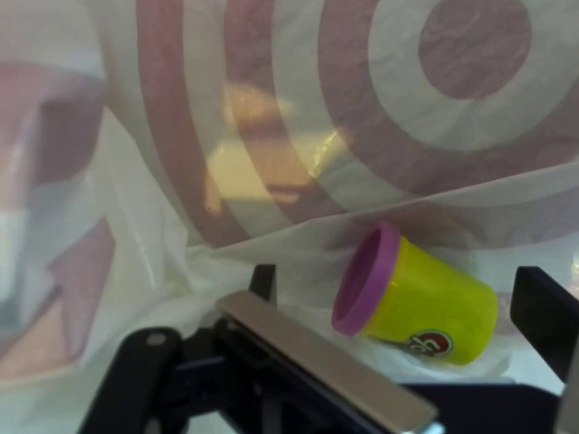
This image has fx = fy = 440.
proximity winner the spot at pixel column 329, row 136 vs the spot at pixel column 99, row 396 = spot at pixel column 99, row 396
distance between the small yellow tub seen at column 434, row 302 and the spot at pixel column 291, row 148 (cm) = 9.3
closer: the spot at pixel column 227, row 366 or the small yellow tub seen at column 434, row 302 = spot at pixel column 227, row 366
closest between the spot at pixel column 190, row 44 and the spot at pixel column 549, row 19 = spot at pixel column 549, row 19
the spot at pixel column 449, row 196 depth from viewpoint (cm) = 19.2
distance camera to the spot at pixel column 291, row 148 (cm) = 20.7
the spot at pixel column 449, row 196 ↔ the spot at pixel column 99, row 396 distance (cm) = 15.7
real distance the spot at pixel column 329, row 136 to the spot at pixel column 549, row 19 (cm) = 9.8
